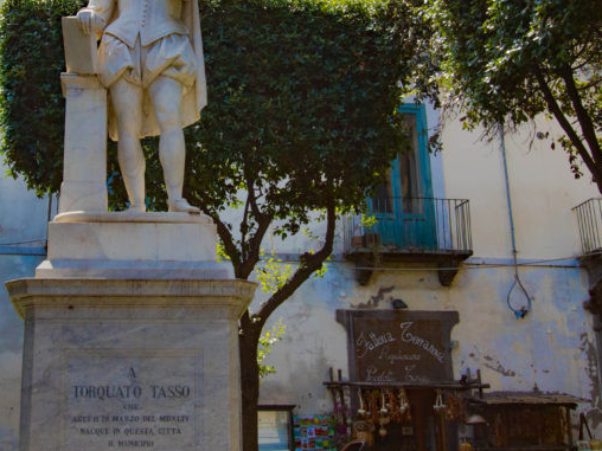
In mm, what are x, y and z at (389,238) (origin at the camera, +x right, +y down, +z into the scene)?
(1461, 209, 16464)

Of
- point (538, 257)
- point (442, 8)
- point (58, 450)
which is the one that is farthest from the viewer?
point (538, 257)

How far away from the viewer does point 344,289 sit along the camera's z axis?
16.2 meters

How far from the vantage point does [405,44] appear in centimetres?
1190

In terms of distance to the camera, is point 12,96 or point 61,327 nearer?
point 61,327

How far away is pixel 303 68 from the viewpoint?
37.9ft

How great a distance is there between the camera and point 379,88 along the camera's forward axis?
1179 cm

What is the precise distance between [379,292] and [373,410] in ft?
6.22

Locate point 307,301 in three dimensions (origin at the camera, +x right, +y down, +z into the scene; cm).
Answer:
(10, 123, 1602)

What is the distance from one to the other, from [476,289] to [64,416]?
12247 millimetres

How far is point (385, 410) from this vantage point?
51.7 feet

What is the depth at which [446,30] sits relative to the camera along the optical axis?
10.8 meters

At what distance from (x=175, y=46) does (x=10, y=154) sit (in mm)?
5722

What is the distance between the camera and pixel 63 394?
545cm

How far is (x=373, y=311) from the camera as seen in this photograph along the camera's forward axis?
16.3 meters

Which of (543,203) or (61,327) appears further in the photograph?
(543,203)

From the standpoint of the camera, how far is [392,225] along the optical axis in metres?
16.6

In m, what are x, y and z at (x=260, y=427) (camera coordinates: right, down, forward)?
(-0.65, 3.17, 15.51)

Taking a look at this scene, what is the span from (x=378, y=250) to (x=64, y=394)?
10.9 meters

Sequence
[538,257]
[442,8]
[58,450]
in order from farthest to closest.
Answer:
[538,257] → [442,8] → [58,450]

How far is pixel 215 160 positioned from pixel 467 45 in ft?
10.1

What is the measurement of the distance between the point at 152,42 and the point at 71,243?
1.48 metres
